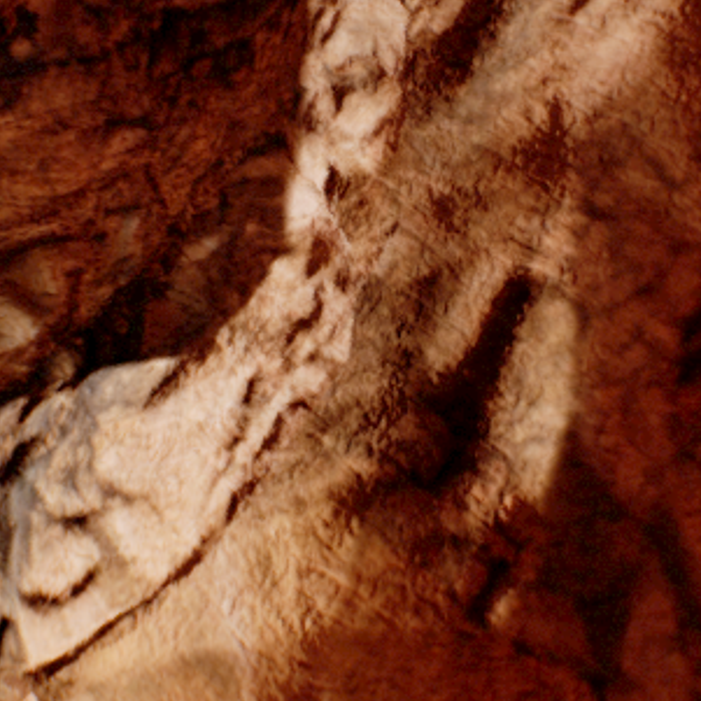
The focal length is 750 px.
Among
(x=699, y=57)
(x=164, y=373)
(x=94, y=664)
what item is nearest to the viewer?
(x=699, y=57)

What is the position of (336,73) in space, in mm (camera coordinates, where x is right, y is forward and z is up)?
(-111, 6256, 2418)

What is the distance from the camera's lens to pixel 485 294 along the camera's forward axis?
5604mm

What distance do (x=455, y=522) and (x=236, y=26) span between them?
5099mm

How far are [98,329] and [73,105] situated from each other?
2.23 meters

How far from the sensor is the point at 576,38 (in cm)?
520

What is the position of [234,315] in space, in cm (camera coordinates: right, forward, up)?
(-102, 689, 35)

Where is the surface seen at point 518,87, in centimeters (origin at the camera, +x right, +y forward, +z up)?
(130, 543, 203)

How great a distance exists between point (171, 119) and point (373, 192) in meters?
2.48

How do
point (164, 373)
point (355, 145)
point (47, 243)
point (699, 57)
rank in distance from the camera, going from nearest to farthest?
point (699, 57), point (355, 145), point (164, 373), point (47, 243)

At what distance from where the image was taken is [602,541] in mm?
5194

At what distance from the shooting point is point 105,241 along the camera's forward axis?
24.7 ft

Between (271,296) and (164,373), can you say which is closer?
(271,296)

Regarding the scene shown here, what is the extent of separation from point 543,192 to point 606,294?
2.90ft

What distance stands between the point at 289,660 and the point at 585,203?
3.65 m

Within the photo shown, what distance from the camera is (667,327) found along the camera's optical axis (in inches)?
201

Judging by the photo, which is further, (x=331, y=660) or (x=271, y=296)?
(x=271, y=296)

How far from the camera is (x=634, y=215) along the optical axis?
16.8 feet

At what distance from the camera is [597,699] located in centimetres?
504

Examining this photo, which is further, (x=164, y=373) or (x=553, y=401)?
(x=164, y=373)

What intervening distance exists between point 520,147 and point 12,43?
17.3ft

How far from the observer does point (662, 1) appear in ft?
16.0

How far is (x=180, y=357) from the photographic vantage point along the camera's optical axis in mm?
7117
